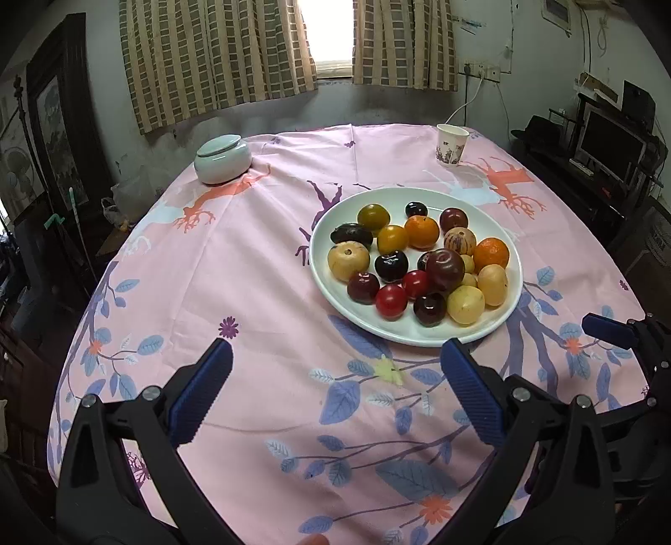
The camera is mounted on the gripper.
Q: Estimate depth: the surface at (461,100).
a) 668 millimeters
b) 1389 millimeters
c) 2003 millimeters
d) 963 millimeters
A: d) 963 millimeters
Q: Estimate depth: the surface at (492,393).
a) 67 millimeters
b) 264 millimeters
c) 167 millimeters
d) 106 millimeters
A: a) 67 millimeters
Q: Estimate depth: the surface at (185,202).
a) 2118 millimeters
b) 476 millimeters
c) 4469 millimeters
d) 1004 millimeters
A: b) 476 millimeters
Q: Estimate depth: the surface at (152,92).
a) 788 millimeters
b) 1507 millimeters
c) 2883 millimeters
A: a) 788 millimeters
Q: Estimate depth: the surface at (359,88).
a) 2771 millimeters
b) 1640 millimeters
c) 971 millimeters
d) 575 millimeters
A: c) 971 millimeters
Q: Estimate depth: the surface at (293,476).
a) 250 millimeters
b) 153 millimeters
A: b) 153 millimeters
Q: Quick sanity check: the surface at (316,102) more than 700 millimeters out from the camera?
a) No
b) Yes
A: b) Yes
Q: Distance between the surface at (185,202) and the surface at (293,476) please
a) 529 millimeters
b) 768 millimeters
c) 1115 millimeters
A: a) 529 millimeters
